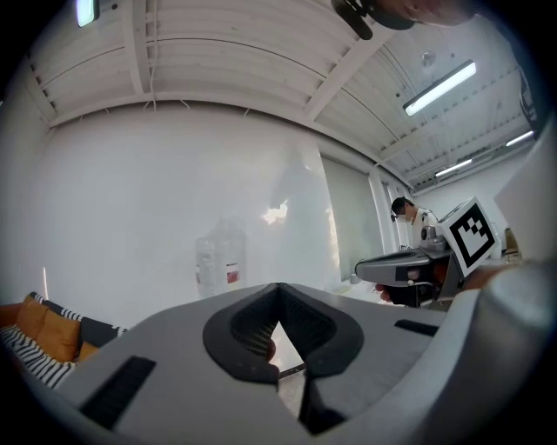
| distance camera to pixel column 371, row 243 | 1.851m |
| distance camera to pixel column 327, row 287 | 1.124m |
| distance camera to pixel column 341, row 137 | 1.657m |
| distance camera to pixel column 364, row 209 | 1.985m |
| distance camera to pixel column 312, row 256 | 1.131m |
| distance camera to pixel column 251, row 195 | 1.048m |
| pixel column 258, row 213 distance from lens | 1.035m |
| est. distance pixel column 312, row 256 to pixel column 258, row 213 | 0.605m |
